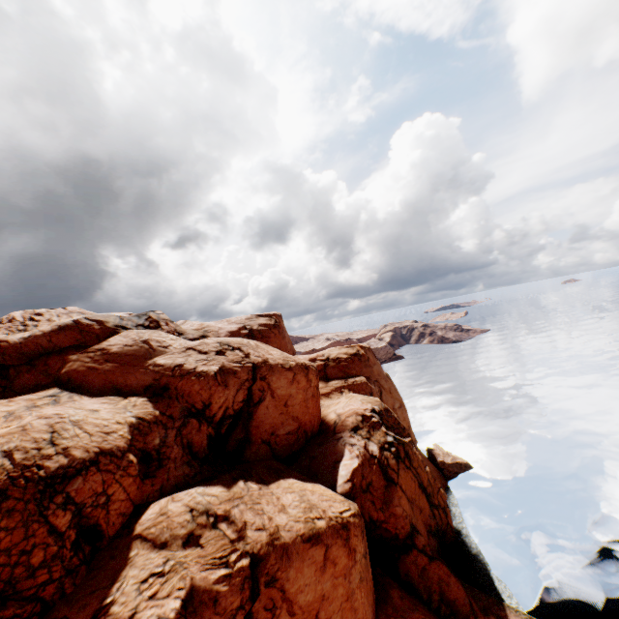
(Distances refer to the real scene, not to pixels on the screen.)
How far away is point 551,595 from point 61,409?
40569 millimetres

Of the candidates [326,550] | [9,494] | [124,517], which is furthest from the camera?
[326,550]

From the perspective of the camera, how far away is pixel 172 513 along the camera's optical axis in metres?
17.8

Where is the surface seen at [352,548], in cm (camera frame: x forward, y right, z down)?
(1970, 274, 1524)

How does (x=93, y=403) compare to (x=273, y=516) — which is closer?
(x=273, y=516)

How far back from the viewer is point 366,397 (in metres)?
37.8

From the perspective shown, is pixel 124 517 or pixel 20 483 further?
pixel 124 517

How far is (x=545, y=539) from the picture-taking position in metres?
31.0

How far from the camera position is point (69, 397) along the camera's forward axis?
2283 centimetres

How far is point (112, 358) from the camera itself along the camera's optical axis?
26547mm

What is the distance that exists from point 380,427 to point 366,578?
1318 centimetres

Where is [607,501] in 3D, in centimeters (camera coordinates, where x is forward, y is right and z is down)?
(3391, 3269, 2103)

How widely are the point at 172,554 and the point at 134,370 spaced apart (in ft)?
48.1

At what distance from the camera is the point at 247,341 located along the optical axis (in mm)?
34625

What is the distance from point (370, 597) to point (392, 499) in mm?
7167

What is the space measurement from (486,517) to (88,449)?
4046cm

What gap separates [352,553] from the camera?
19594 mm

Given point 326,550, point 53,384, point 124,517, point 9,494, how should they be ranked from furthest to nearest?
point 53,384 > point 326,550 > point 124,517 > point 9,494

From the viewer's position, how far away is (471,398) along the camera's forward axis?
7025cm

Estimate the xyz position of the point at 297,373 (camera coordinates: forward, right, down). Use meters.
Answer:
(32.94, -1.29, 6.84)

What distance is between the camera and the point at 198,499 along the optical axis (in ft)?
61.7

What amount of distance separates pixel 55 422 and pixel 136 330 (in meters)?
13.8

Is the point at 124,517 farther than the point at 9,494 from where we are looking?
Yes
